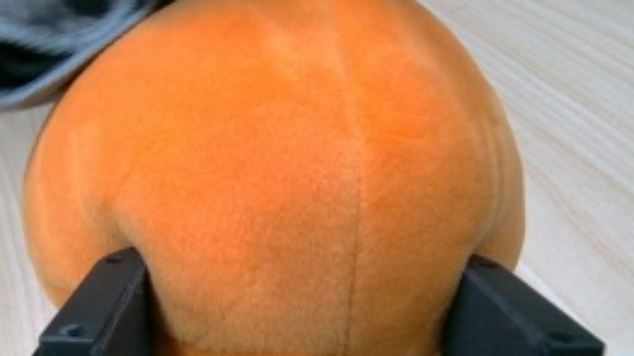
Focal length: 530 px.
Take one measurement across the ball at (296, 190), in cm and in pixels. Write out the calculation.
True size ~ 7.1 cm
Opposite edges: (165, 325), (449, 34)
Size in the image = sqrt((449 - 165)**2 + (325 - 34)**2) = 407 px
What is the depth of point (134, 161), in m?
0.085
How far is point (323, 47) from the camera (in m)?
0.082
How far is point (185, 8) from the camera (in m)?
0.102
